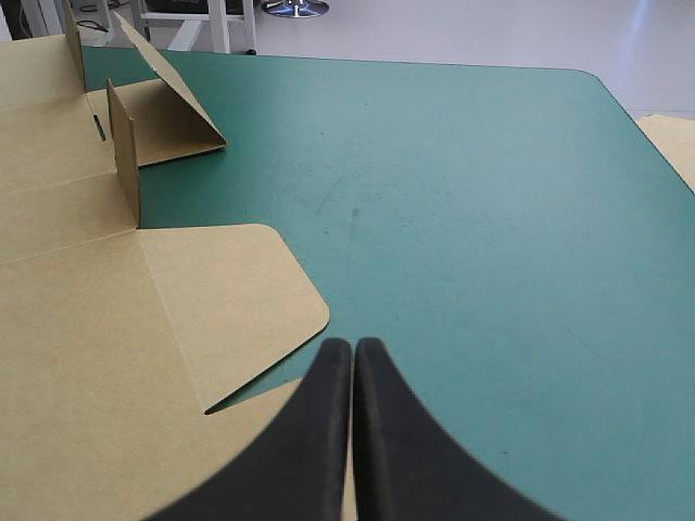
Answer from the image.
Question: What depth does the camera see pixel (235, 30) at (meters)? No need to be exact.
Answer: Around 2.61 meters.

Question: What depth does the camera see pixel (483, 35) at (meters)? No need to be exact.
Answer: Around 2.62 meters.

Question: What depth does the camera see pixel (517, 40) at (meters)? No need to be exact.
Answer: Around 2.58 meters.

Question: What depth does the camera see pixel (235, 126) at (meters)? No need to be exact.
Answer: Around 0.57 meters.

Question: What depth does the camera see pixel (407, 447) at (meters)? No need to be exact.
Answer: Around 0.08 meters.

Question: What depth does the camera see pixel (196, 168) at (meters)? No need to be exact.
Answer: Around 0.50 meters.

